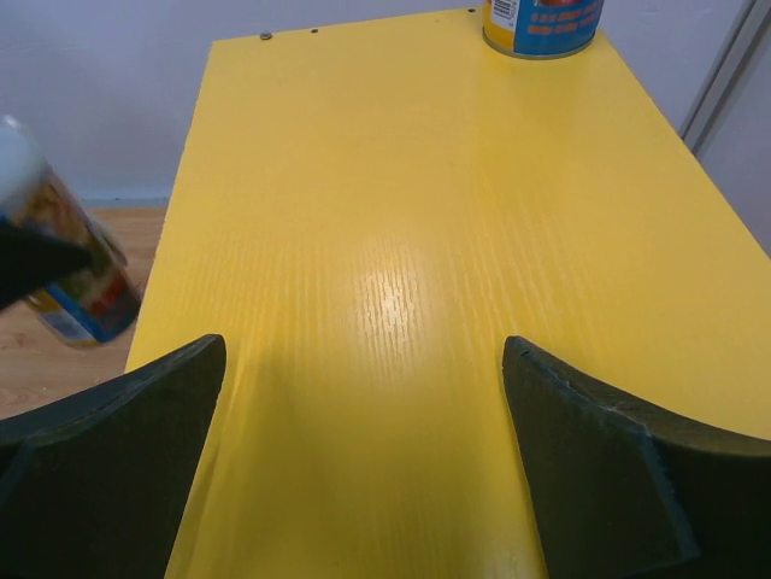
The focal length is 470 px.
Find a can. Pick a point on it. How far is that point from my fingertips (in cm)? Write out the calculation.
Where the fingertips would meet: pixel (361, 348), depth ≈ 14.9 cm
Can: pixel (531, 29), depth ≈ 24.7 cm
Forward = object depth - fingertip depth = 24.7 - 14.9 = 9.8 cm
Right of the fingertips ≈ 8.6 cm
Down from the fingertips ≈ -15.6 cm
Straight-line distance = √(forward² + right² + down²) = √(9.8² + 8.6² + (-15.6)²) = 20.3 cm
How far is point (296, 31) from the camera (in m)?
0.304
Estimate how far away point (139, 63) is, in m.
0.583
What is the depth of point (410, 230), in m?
0.192
